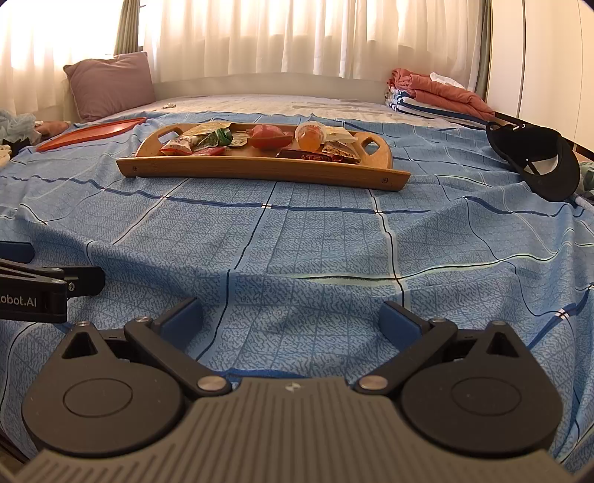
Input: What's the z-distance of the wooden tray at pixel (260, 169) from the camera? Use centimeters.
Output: 31.3
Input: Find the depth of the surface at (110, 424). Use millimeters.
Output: 36
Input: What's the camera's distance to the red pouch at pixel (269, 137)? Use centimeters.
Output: 37.7
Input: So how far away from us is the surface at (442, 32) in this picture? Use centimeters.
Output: 119.5
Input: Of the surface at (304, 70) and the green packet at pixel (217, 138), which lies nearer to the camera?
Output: green packet at pixel (217, 138)
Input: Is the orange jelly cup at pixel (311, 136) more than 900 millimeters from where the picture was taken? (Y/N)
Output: N
